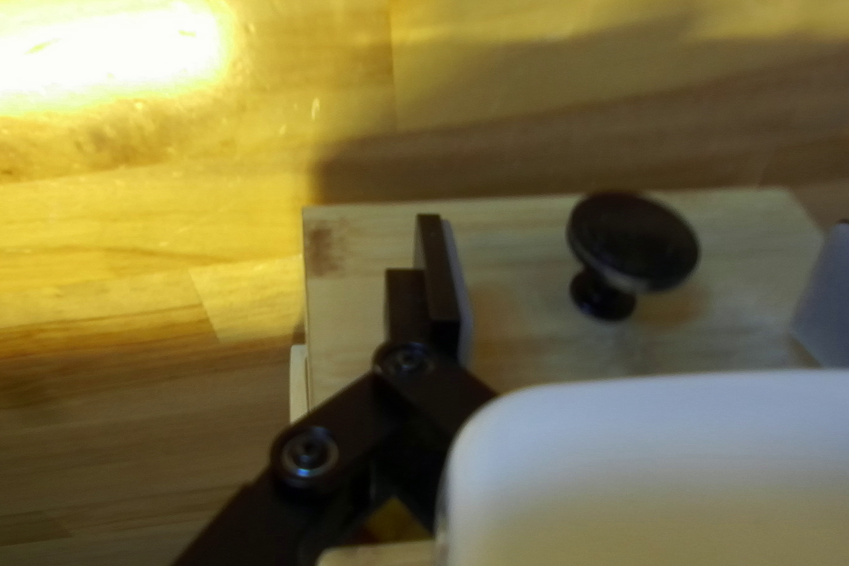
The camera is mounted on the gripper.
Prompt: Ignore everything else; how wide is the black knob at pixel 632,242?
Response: 2.8 centimeters

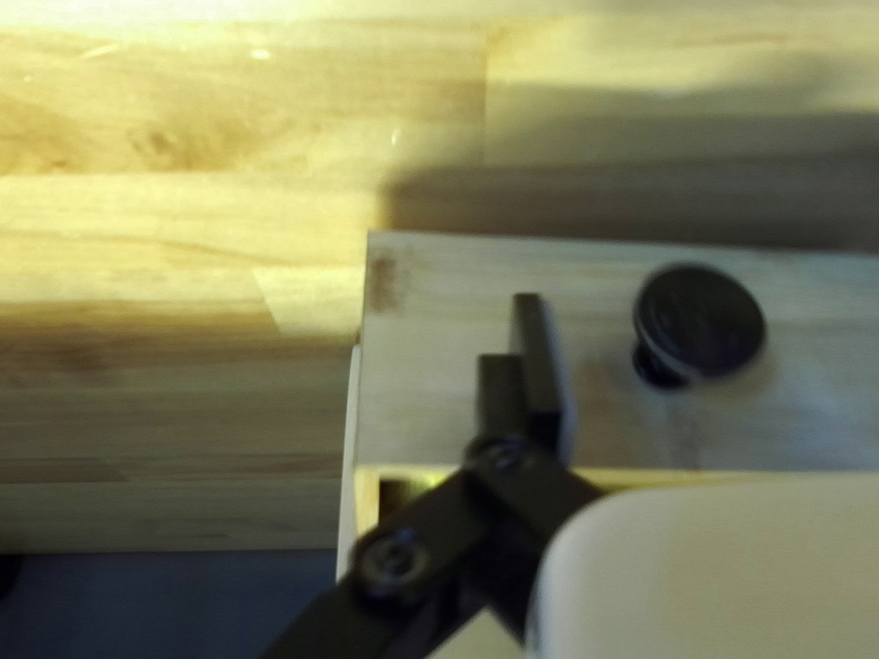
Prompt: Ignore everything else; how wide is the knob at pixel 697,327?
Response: 3.1 centimeters

